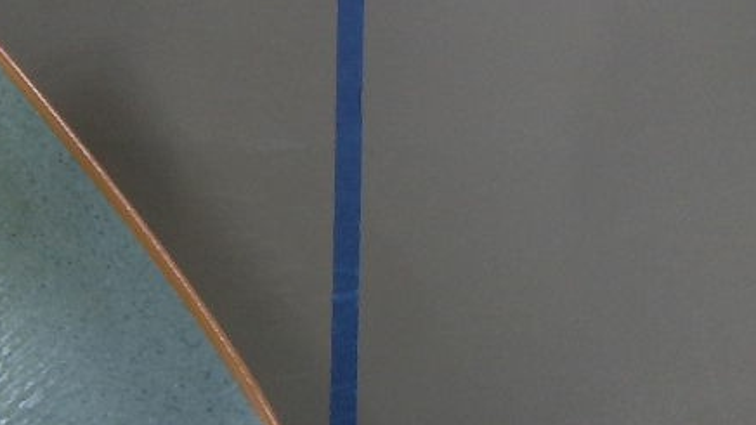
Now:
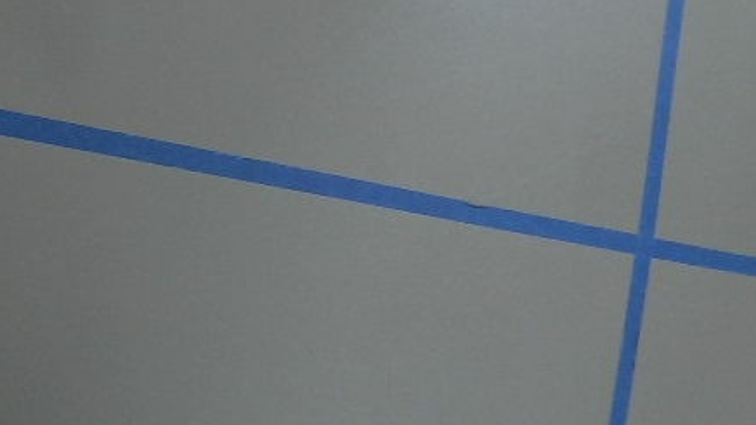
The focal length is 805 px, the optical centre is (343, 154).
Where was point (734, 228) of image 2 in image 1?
out of view
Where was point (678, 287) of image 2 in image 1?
out of view
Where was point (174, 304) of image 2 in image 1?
out of view
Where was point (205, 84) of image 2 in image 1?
out of view
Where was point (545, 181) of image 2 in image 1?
out of view
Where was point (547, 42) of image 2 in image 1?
out of view
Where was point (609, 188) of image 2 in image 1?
out of view
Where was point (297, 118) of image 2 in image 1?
out of view
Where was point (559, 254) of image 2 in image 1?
out of view
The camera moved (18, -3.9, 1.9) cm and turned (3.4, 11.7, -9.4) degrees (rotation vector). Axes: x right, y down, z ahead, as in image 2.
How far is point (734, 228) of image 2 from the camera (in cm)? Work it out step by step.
Same point in image 1: out of view, so can't triangulate
Depth by eye ≈ 41.8 cm
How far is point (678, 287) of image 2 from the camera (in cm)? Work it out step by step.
Same point in image 1: out of view, so can't triangulate
Depth by eye ≈ 40.7 cm
